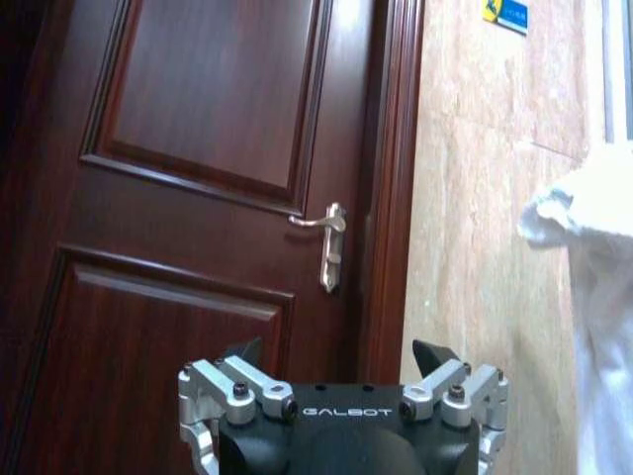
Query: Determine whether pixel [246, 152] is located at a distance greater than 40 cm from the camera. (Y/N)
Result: Y
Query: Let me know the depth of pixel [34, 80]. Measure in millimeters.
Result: I'd estimate 602 mm.
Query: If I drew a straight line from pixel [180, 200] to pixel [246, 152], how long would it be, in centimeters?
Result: About 15.1 cm, straight-line.
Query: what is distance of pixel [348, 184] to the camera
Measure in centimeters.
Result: Close to 71.5 cm.
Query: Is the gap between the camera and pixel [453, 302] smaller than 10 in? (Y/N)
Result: N
